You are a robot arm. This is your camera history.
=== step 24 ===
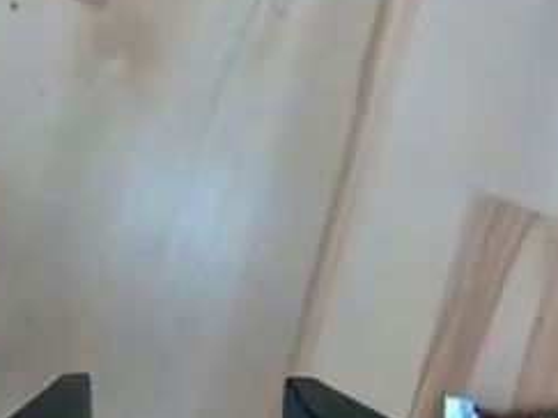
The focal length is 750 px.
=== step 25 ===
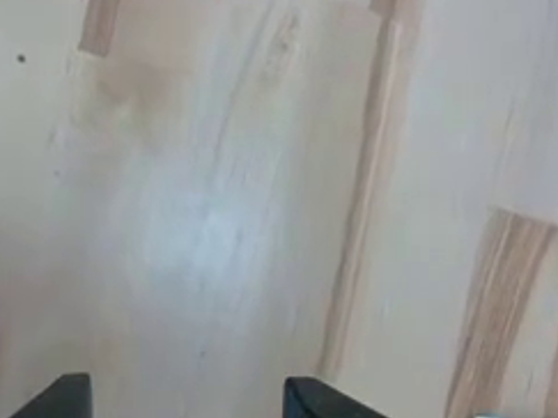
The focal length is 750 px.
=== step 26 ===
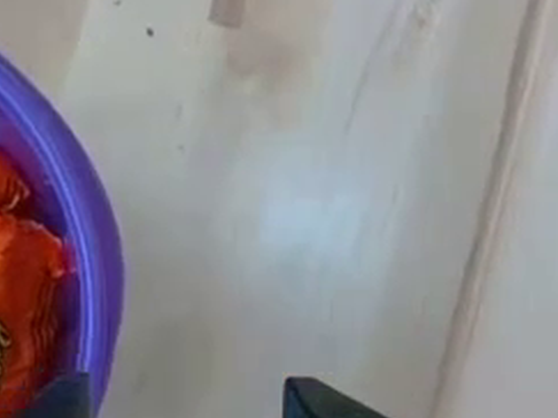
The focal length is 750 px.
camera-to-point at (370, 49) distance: 29.7 centimeters
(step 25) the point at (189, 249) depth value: 28.4 centimeters
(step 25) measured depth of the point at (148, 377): 27.3 centimeters
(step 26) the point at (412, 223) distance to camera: 29.6 centimeters
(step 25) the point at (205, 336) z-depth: 28.2 centimeters
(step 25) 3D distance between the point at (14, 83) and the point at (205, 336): 11.9 centimeters
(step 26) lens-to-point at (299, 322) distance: 28.3 centimeters
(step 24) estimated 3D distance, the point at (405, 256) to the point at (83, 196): 13.1 centimeters
